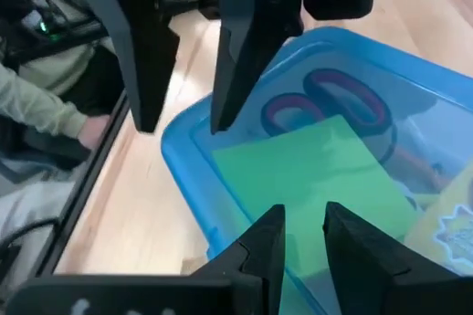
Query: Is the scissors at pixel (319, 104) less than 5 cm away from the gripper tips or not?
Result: No.
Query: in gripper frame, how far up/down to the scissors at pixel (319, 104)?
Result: Up by 2.7 cm.
